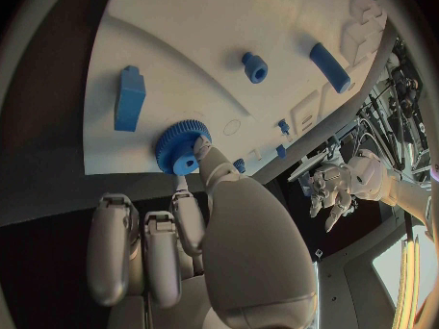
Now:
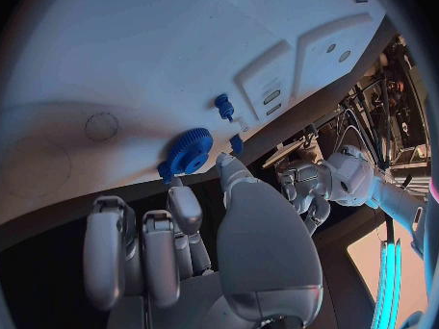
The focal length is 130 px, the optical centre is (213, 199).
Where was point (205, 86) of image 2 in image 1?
[278, 115]
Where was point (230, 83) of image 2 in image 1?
[288, 113]
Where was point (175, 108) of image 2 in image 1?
[262, 125]
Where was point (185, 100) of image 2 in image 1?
[267, 121]
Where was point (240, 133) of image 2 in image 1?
[284, 143]
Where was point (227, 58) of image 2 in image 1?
[290, 102]
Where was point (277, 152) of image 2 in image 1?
[302, 165]
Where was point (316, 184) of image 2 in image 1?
[339, 181]
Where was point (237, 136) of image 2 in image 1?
[281, 145]
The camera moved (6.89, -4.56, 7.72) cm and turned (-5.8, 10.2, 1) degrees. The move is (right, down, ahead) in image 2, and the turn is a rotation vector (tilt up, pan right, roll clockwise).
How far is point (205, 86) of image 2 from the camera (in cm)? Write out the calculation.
Match in image 1: (278, 115)
Lens distortion: too large to triangulate
Depth by eye ≈ 8.6 cm
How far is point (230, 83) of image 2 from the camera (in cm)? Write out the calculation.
Match in image 1: (288, 113)
Lens distortion: too large to triangulate
Depth by eye ≈ 9.4 cm
